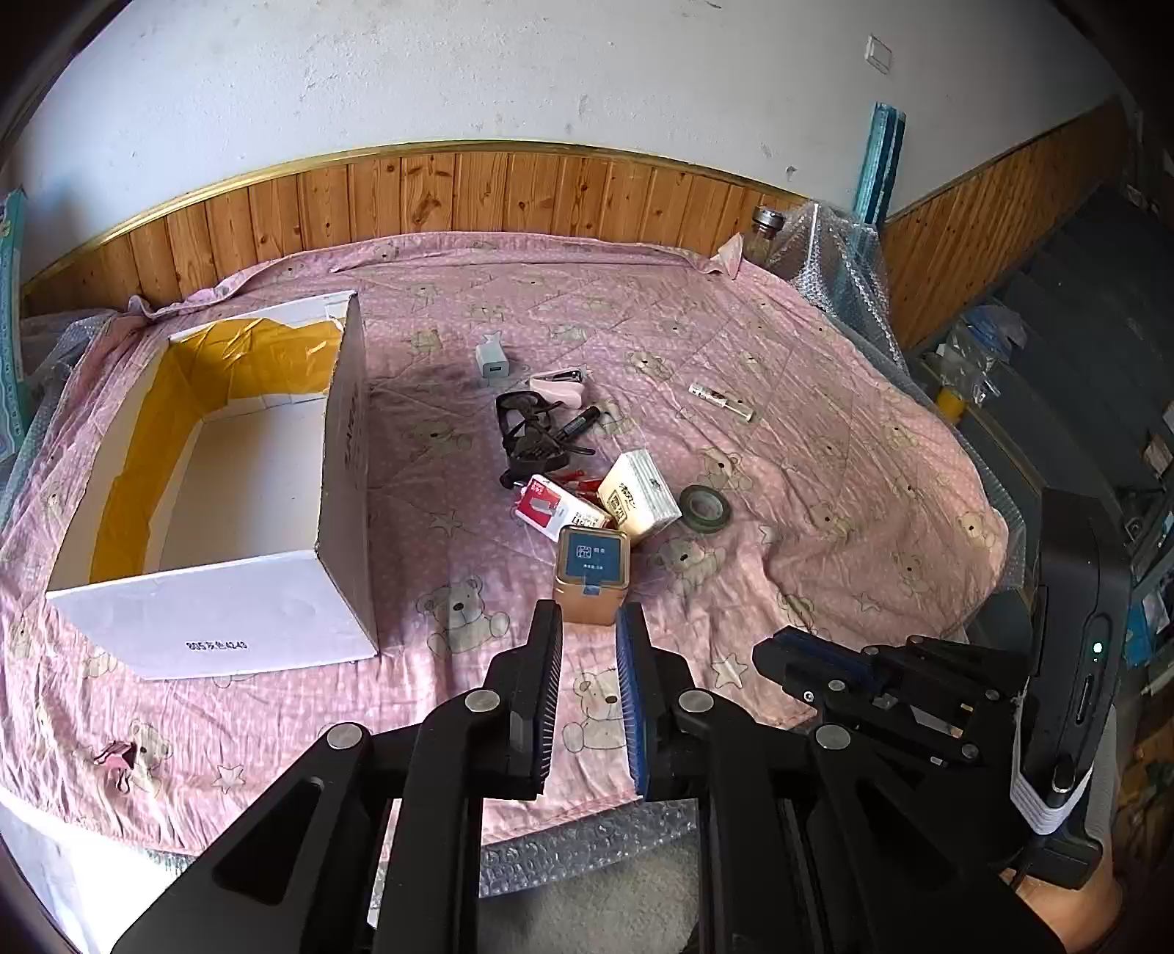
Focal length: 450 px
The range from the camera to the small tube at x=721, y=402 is 507 mm.
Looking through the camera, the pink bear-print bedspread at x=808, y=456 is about 476 mm away.
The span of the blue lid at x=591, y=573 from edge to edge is 47 mm.
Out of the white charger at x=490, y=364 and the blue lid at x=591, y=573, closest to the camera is the blue lid.
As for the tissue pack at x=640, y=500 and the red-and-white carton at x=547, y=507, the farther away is the red-and-white carton.
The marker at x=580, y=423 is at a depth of 435 mm.
